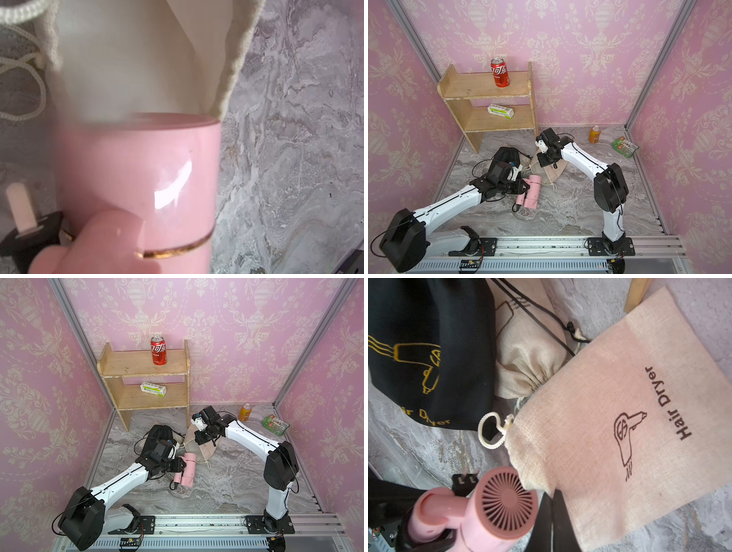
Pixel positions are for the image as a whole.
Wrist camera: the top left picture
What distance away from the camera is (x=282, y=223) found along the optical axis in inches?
14.49

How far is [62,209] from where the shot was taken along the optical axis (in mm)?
88

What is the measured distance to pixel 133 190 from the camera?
8.0 centimetres

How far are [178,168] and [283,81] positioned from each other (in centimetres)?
34.6

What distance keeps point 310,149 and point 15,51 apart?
395mm

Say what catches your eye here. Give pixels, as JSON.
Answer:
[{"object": "thin gold ring", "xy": [173, 254]}]

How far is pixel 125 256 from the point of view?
0.065m

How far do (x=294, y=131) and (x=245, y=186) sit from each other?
127 millimetres

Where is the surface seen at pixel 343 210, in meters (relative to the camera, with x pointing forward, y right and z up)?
(0.496, 0.233, -0.108)

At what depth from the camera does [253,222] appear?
324 millimetres

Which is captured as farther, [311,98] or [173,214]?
[311,98]

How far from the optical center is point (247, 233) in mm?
315

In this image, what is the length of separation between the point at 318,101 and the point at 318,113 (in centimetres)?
1.6

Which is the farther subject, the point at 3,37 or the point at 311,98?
the point at 311,98

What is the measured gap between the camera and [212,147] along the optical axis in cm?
9.5

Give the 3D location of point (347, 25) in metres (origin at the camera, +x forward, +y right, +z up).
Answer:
(0.574, 0.257, 0.168)

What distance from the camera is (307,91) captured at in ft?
1.463

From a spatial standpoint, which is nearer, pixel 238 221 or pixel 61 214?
pixel 61 214
